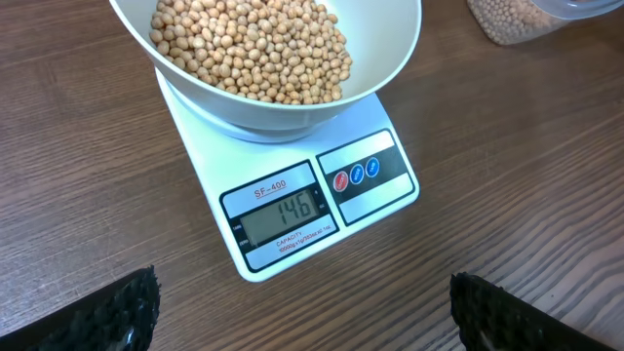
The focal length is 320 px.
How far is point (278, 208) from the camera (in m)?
0.215
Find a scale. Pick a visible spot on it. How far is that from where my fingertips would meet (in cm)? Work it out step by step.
Where the fingertips would meet: pixel (309, 288), depth ≈ 9.5 cm
Scale: pixel (304, 184), depth ≈ 22.4 cm
Ahead = object depth - fingertip depth = 22.4 - 9.5 = 12.9 cm
Right of the fingertips ≈ -0.5 cm
Down from the fingertips ≈ -2.8 cm
Straight-line distance = √(ahead² + right² + down²) = √(12.9² + (-0.5)² + (-2.8)²) = 13.2 cm
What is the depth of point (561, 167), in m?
0.319
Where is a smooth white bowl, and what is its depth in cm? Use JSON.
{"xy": [377, 24], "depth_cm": 21.4}
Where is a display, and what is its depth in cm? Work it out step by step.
Position in the image: (278, 217)
Edge pixels: (247, 232), (312, 200)
Size in the image = √((312 - 247)² + (232 - 200)²) = 72 px
True size ≈ 5.0 cm
Distance = focal length · true size / size in the image = 320 · 5.0 / 72 = 22.2 cm
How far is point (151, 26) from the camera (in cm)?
18.7
